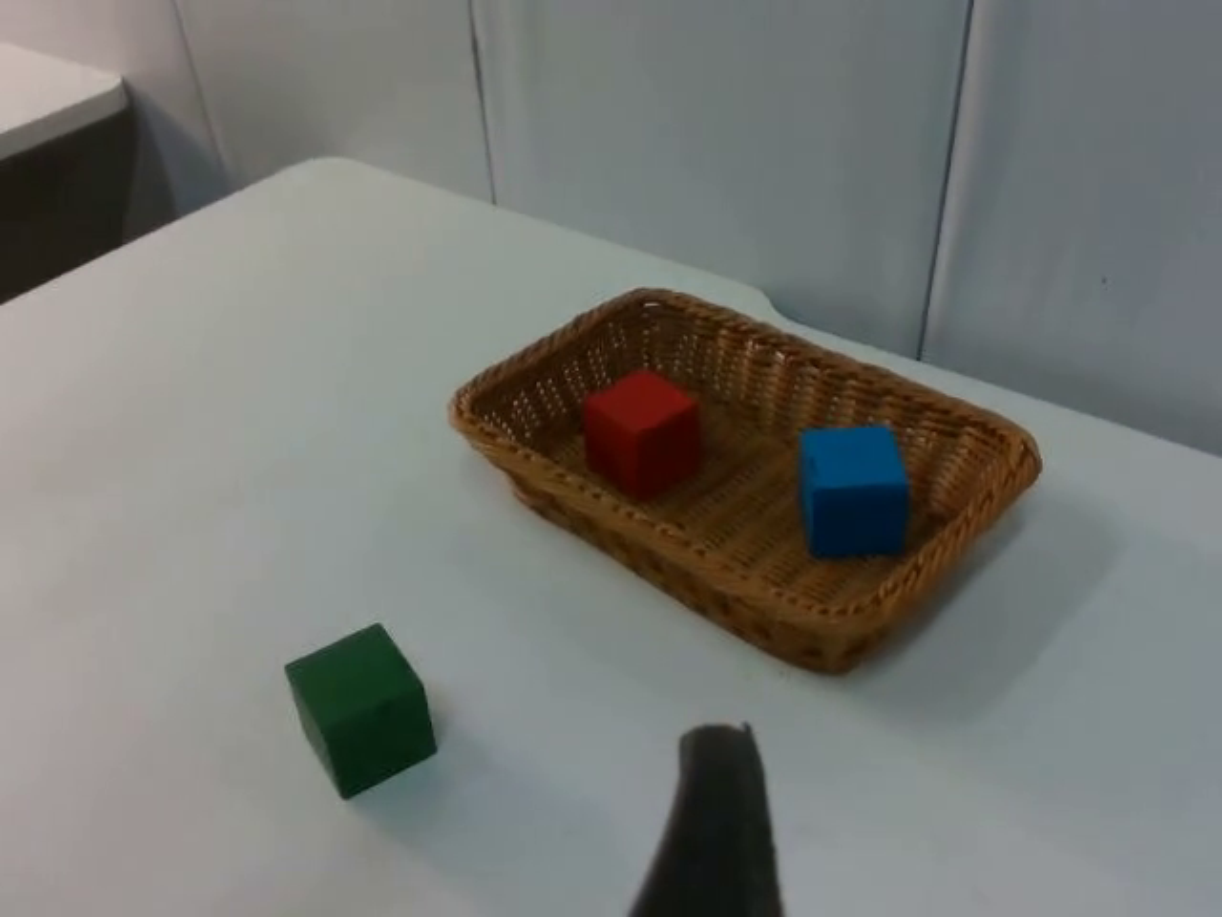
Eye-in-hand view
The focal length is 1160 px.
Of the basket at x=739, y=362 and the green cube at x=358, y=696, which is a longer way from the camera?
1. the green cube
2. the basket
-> 2
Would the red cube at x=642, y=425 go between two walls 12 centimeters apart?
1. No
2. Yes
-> 2
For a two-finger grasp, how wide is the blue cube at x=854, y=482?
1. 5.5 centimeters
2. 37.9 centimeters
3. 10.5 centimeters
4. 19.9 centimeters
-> 1
